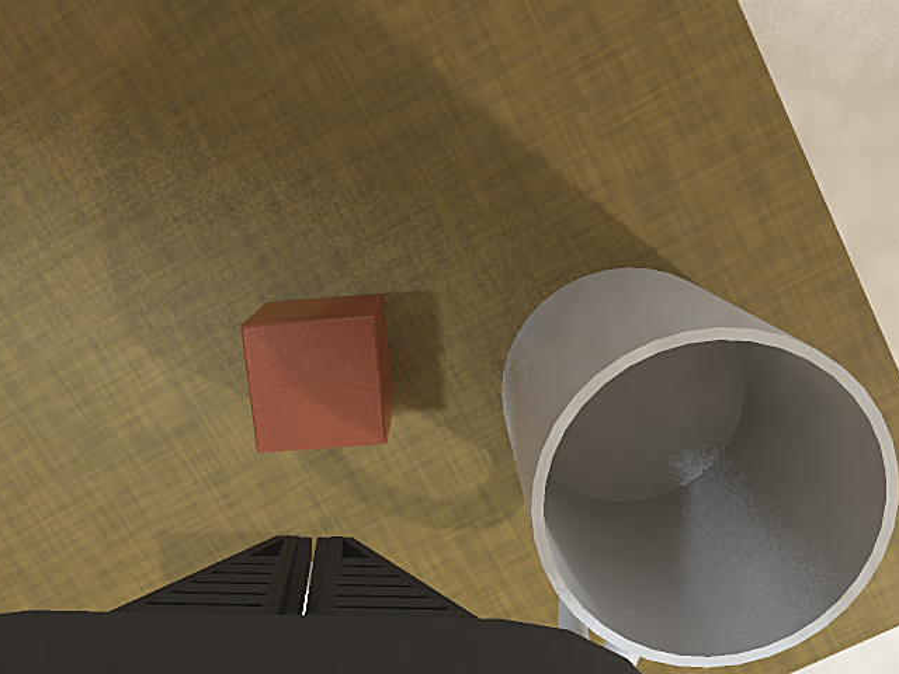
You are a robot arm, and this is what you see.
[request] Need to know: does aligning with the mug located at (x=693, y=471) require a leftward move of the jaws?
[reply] No
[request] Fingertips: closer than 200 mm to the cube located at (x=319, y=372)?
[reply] Yes
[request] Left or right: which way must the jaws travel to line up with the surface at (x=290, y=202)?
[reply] I'd say left.
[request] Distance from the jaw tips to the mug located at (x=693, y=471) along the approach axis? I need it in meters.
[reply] 0.136 m.
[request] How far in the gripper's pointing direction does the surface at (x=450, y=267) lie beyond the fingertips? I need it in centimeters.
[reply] Roughly 14.7 cm ahead of the tips.
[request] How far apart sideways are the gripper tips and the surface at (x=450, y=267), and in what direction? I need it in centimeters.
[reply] Probably 3.7 cm right.
